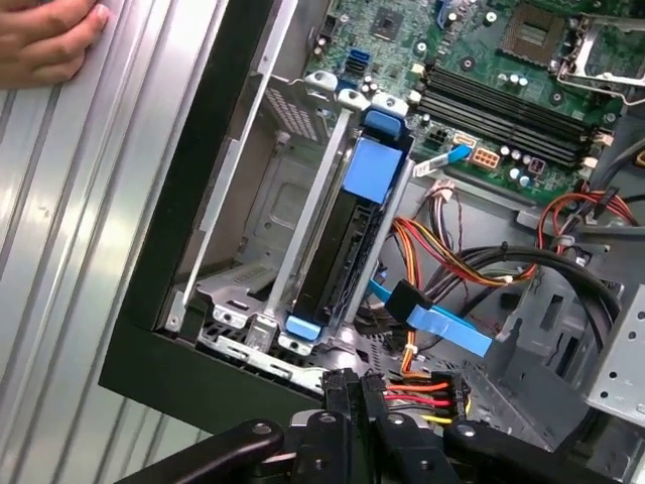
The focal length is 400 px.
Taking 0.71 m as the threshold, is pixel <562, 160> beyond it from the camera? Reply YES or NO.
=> NO.
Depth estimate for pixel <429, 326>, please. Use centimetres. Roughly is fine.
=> Approximately 15 cm.
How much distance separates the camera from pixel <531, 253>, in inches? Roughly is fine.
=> The depth is 11 in.
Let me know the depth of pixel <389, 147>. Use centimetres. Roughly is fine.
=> Maybe 19 cm.
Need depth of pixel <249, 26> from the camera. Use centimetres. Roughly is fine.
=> That's 17 cm.
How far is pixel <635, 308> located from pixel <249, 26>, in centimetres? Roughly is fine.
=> Best guess: 21 cm.
